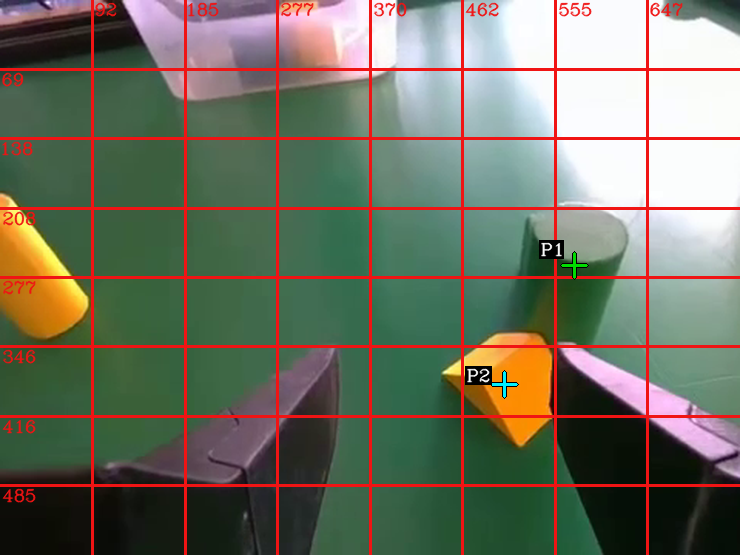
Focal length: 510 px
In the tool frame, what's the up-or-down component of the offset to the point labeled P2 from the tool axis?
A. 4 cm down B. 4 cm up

A

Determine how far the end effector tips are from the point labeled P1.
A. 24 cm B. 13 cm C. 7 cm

C

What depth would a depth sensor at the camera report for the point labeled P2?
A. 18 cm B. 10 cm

A

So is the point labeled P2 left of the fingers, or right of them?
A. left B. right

B

